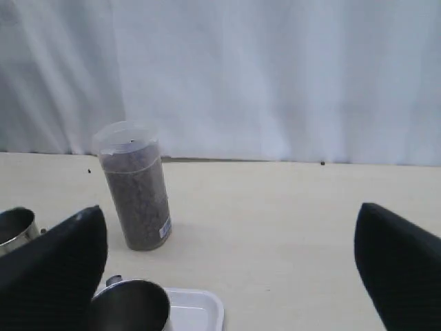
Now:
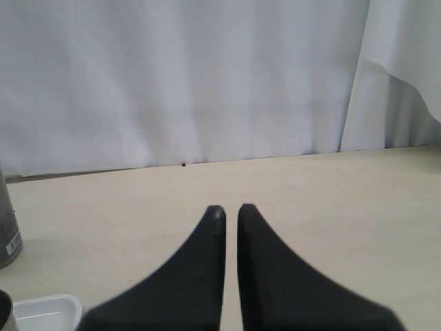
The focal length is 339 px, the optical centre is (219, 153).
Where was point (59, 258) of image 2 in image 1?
[201, 248]
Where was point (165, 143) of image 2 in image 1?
[306, 139]
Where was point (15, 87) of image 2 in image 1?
[171, 77]
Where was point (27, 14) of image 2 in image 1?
[188, 8]
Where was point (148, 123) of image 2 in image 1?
[290, 117]
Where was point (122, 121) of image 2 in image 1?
[264, 113]
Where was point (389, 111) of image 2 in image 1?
out of view
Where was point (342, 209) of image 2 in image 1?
out of view
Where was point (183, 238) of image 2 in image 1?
[323, 252]
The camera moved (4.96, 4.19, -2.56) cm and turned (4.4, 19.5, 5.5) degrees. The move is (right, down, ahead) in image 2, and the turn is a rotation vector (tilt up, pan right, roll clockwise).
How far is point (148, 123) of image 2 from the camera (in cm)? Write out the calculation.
In image 1: (290, 117)
Lens distortion: small
Without the rotation = (290, 117) rotated by (-4.4, -19.5, -5.5) degrees = (171, 143)
Parallax in x = 171 - 148 = 23 px
Pixels from centre = 171 - 219 = -48 px
Depth = (focal length * move right - pixels from centre * move ahead) / parallax = (339 * 4.96 - (-48) * (-2.56)) / 23 = (1681.44 - 122.88) / 23 = 1558.56 / 23 = 67.8 cm
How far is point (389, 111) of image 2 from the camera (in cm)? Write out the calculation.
In image 1: out of view, so can't triangulate
Estimated depth ~ 77.6 cm
